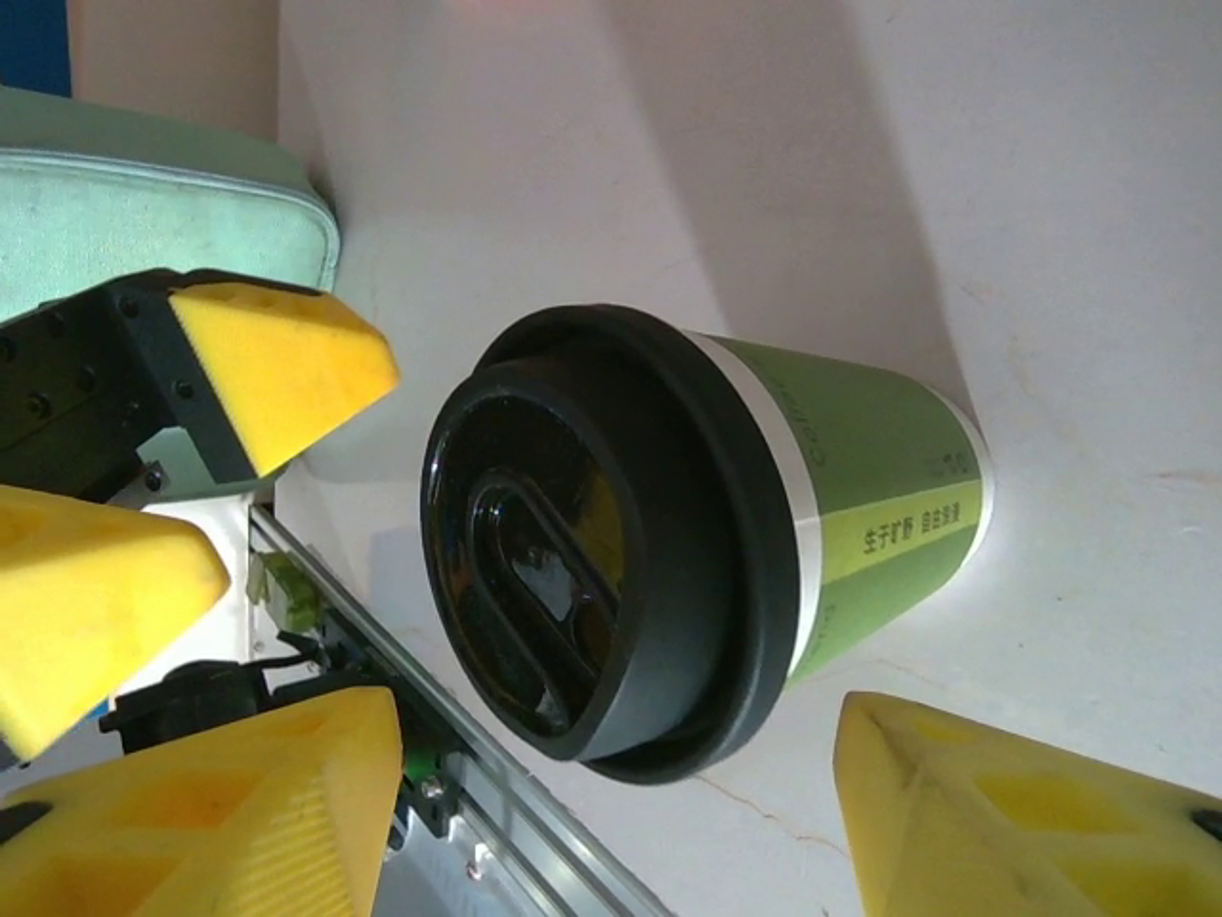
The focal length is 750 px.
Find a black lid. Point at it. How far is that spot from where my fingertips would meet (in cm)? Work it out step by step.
Where the fingertips would meet: pixel (618, 726), depth ≈ 9.4 cm
Black lid: pixel (613, 554), depth ≈ 11.9 cm
Forward = object depth − fingertip depth = 11.9 − 9.4 = 2.5 cm
Right of the fingertips ≈ 0.0 cm
Down from the fingertips ≈ -1.8 cm
Straight-line distance = √(forward² + right² + down²) = √(2.5² + 0.0² + (-1.8)²) = 3.1 cm
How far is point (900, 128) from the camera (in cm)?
20.3
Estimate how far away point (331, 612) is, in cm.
56.6
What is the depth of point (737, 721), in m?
0.116
